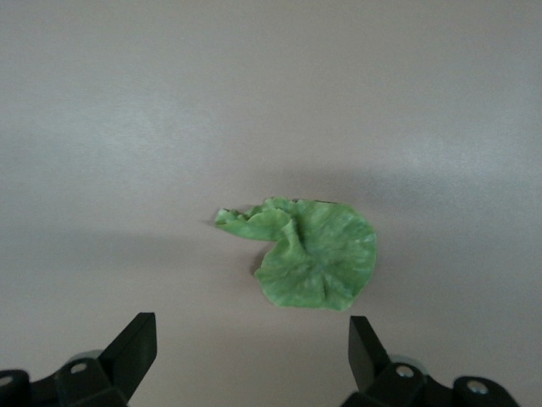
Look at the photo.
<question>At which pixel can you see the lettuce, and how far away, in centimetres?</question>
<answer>column 317, row 255, 30.3cm</answer>
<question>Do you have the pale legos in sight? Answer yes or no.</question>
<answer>no</answer>
